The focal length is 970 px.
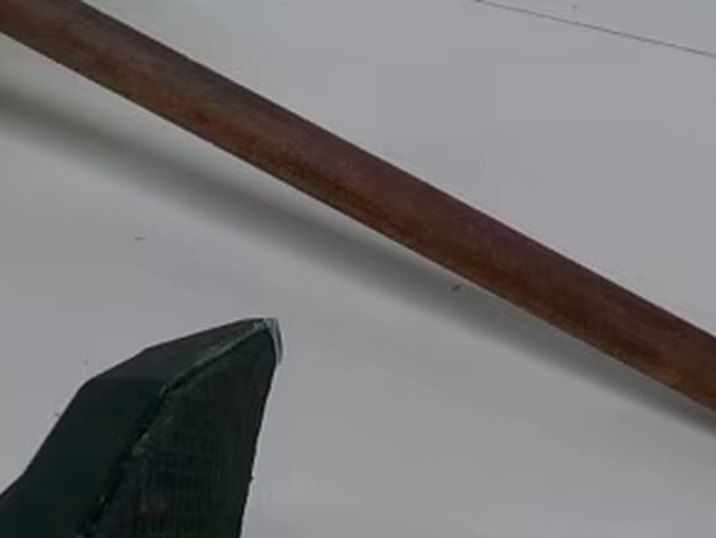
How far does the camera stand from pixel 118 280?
185 mm

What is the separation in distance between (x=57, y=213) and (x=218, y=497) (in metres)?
0.12

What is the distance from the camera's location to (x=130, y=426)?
0.07m

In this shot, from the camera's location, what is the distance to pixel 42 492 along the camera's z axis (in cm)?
6.9

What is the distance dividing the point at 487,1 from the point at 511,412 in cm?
16.1

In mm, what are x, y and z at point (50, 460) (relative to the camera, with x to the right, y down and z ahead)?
(-21, 14, 72)

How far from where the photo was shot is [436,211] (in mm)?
176

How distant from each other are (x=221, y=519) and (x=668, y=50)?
24.1 centimetres

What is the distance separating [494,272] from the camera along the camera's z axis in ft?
0.57

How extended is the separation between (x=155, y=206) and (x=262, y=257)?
0.082ft

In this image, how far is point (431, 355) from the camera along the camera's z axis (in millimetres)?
179

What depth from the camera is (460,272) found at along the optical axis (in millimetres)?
177

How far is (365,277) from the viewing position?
0.631 feet

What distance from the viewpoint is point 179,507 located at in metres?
0.08

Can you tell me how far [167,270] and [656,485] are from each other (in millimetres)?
98

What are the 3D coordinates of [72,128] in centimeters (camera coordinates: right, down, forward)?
(-6.0, -3.0, 21.5)

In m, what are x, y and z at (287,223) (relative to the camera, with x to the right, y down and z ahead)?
(-0.014, -0.009, 0.202)

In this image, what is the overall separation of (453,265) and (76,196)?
7.7cm
